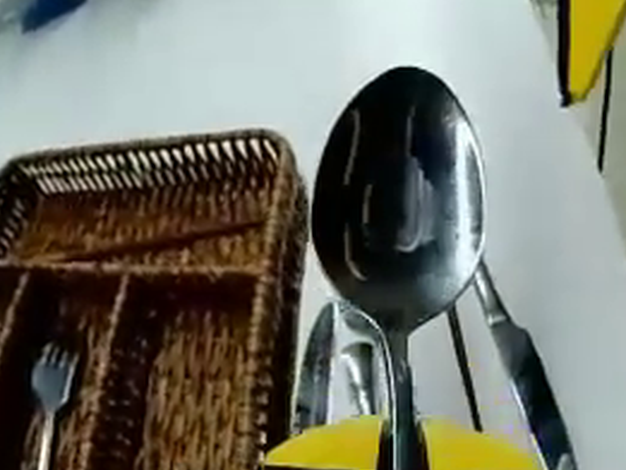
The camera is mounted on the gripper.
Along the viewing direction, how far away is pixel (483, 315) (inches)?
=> About 10.3 in
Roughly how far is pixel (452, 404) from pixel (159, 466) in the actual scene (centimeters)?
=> About 15.8 cm
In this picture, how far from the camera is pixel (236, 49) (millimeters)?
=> About 470 mm
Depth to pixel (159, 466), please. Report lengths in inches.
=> About 9.7 in
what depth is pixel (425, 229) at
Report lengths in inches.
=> About 4.5 in
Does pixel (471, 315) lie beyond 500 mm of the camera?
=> No
